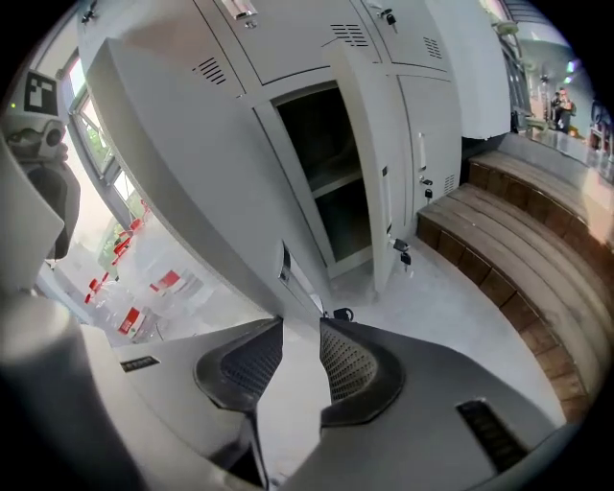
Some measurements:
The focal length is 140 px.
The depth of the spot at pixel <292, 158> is 25.1 centimeters.
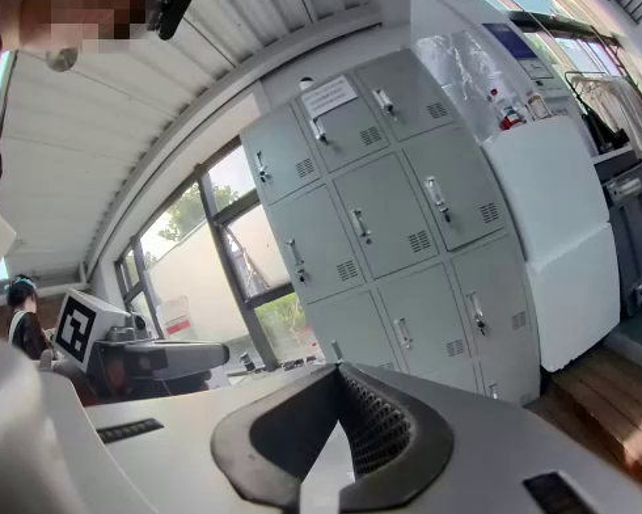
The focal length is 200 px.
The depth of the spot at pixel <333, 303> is 77.9 centimeters.
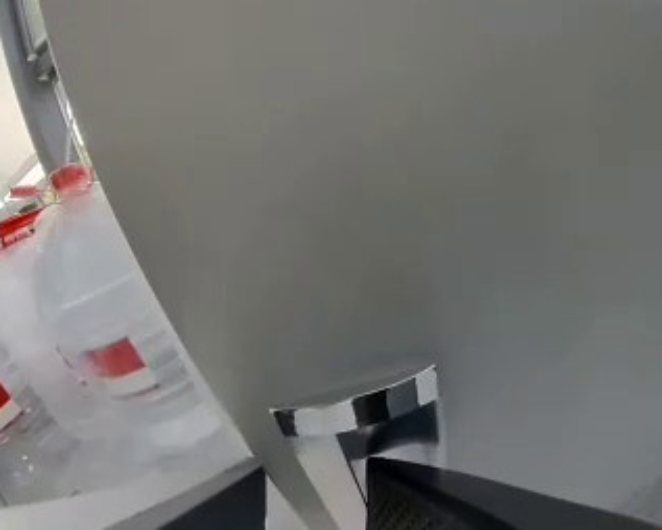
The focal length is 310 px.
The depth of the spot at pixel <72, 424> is 49.3 centimeters.
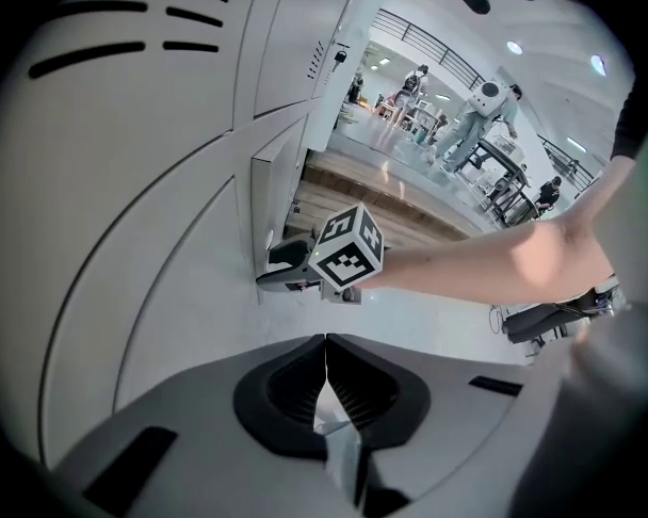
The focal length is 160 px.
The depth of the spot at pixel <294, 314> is 52.7 centimeters.
